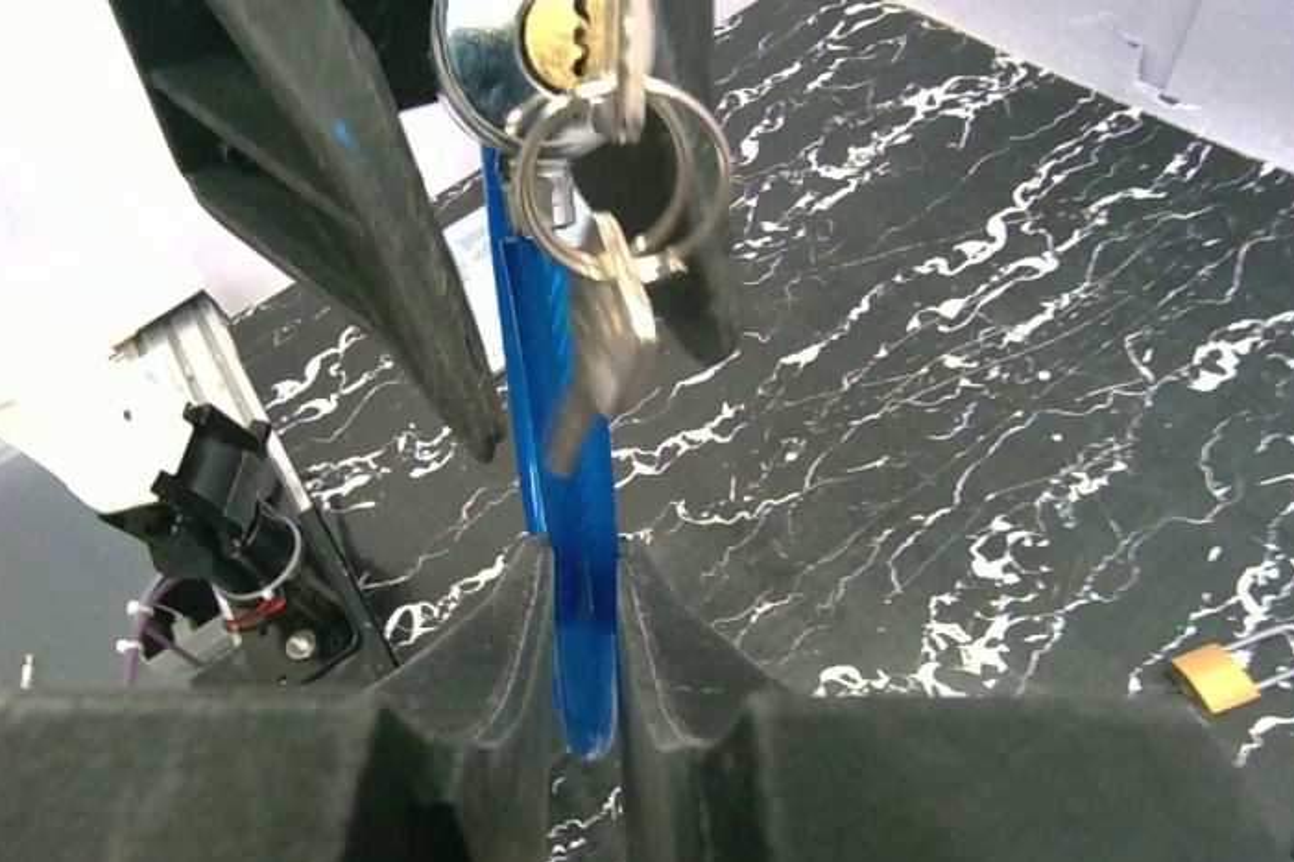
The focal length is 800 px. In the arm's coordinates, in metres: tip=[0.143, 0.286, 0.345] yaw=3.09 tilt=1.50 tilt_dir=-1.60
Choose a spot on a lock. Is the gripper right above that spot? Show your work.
Lock: at (1208, 672)
Going straight down, the gripper lands at: (587, 553)
Error right in the picture ~ 0.247 m
Error up in the picture ~ 0.066 m, ignoring height (the point only appears below the landing spot because of the viewpoint)
Picture right, in the arm's axes = (cos(yaw), sin(yaw)) = (cos(3.09), sin(3.09)) = (-0.999, 0.052)
Picture up, in the arm's axes = (-sin(yaw), cos(yaw)) = (-0.052, -0.999)
Move = error right * picture right + error up * picture up = 0.247 * (-0.999, 0.052) + 0.066 * (-0.052, -0.999) = (-0.250, -0.053) m
Goal = tip + move = (0.143, 0.286) + (-0.250, -0.053) = (-0.107, 0.233) m
Distance to move = sqrt((-0.250)**2 + (-0.053)**2) = 0.256 m
Lined up (within 0.02 m)? 0.256 >= 0.02, so no
